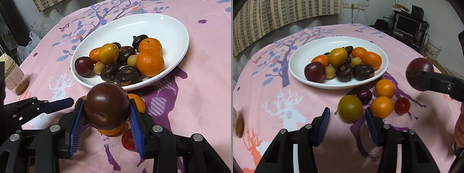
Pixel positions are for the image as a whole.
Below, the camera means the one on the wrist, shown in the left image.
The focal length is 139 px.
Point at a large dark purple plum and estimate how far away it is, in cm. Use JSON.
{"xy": [105, 107], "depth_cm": 10.3}
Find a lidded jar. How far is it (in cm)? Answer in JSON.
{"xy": [15, 80], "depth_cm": 34.7}
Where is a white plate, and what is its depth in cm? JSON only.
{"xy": [173, 26], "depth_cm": 27.2}
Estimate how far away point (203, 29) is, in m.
0.25
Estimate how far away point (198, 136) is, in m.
0.06
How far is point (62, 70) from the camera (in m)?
0.36
